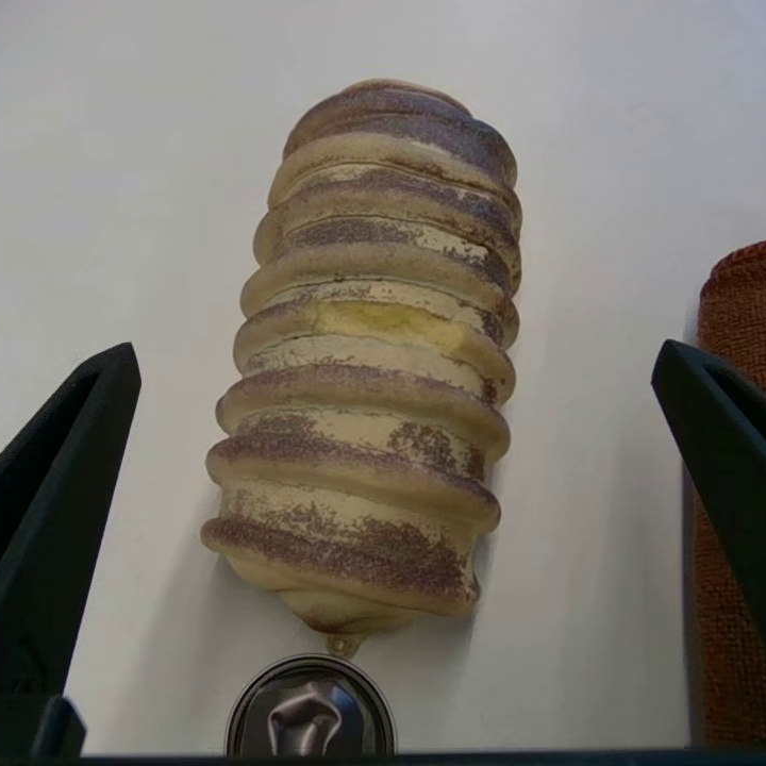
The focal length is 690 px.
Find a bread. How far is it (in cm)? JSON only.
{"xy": [370, 362], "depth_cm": 14.6}
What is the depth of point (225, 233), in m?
0.227
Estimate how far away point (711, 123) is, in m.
0.241
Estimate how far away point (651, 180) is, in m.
0.229
